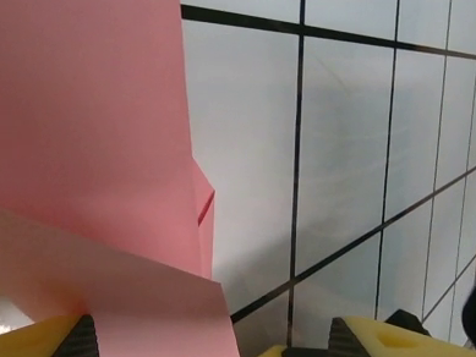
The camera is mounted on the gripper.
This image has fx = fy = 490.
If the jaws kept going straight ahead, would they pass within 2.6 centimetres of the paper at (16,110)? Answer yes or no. No
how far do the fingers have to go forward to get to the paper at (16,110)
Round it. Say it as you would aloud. Two centimetres
